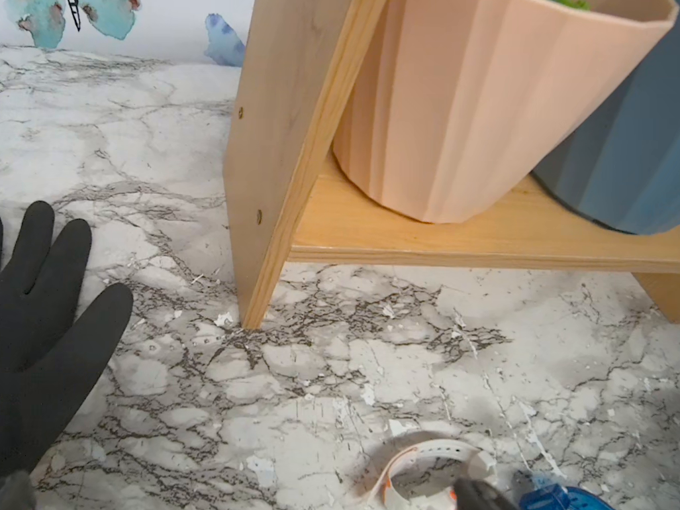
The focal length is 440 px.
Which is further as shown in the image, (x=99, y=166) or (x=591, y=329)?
(x=591, y=329)

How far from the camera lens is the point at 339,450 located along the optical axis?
261 millimetres

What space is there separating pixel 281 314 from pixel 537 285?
0.217 metres

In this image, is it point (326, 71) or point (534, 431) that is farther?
point (534, 431)

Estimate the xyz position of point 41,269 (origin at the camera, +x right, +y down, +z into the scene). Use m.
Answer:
(-0.180, 0.009, 0.236)

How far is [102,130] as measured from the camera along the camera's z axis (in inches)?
13.88

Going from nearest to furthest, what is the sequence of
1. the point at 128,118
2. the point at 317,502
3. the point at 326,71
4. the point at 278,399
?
the point at 326,71 < the point at 317,502 < the point at 278,399 < the point at 128,118

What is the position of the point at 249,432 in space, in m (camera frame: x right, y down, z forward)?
(-0.052, 0.094, 0.247)

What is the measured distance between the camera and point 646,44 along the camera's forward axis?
20.9cm

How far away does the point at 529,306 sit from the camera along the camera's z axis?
15.08 inches

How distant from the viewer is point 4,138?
0.311m

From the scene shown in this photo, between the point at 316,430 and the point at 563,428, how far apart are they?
0.534ft

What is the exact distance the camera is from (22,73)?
365 mm

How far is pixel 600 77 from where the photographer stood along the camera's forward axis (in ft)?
0.702

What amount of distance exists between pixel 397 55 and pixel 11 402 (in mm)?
233

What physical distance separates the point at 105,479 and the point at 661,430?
351mm

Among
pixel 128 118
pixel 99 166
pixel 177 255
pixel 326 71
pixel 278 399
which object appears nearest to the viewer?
pixel 326 71

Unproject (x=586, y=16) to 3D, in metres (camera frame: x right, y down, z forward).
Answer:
(0.086, -0.082, 0.186)

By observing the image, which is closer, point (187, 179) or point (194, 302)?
point (194, 302)

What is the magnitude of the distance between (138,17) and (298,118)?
1.121 feet

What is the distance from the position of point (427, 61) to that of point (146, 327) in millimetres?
206

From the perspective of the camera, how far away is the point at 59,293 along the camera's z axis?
9.09 inches

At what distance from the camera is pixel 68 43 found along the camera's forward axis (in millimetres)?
411
